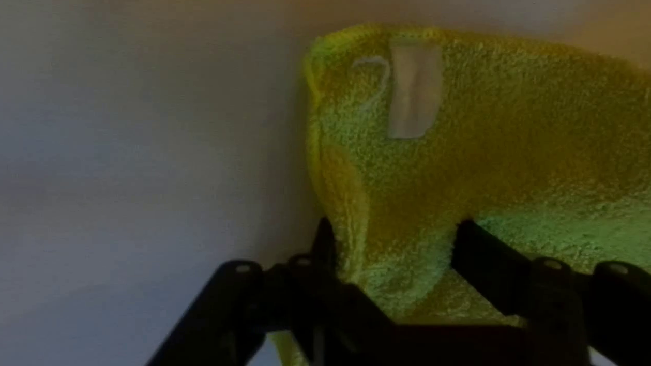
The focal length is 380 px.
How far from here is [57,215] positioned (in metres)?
0.169

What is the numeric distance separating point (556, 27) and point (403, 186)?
0.090m

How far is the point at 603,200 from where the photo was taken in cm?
16.1

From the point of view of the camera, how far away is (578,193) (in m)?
0.161

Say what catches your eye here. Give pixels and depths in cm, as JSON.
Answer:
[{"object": "pale tag", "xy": [415, 89], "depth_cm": 16.0}]

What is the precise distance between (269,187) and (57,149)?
0.092 metres

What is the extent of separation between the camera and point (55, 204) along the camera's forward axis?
0.552 feet

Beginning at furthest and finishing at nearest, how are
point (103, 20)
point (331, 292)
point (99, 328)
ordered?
point (99, 328), point (103, 20), point (331, 292)

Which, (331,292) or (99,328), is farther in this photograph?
(99,328)

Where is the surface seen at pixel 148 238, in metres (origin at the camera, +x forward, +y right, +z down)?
(0.172, -0.080, 0.025)

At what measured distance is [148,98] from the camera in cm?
16.0

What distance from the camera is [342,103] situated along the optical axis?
157mm

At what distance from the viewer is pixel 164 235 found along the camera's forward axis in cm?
17.1

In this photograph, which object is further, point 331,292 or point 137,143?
point 137,143

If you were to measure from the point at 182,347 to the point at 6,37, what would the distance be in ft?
0.502

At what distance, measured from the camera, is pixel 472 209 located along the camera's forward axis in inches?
6.54

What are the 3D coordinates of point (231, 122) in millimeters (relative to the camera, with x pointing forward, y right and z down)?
(162, -40, -26)
